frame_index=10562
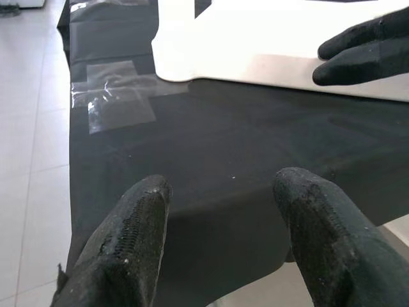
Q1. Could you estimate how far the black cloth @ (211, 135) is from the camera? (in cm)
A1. 24.4 centimetres.

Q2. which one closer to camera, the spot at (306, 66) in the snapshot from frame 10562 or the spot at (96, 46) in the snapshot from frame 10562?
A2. The spot at (306, 66) in the snapshot from frame 10562.

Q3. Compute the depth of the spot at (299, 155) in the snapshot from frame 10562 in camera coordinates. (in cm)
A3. 22.4 centimetres.

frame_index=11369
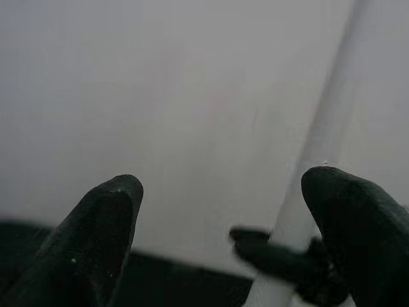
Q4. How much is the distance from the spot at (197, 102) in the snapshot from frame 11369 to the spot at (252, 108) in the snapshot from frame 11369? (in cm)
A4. 9.8 centimetres.

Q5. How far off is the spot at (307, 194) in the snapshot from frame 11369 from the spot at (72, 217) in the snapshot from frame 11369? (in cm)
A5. 8.0 centimetres.

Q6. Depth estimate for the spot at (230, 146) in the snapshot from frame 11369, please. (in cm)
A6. 47.2 centimetres.

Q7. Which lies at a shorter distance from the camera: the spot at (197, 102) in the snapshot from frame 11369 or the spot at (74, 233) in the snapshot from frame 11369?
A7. The spot at (74, 233) in the snapshot from frame 11369.

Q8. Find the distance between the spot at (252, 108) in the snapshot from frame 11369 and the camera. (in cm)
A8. 45.0 centimetres.

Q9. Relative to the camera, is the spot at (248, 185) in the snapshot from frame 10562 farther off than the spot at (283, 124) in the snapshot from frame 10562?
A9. No.

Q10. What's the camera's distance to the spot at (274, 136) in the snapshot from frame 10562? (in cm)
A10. 24.3 centimetres.

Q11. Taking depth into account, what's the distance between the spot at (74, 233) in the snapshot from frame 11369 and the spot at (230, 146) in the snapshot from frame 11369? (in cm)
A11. 41.7 centimetres.

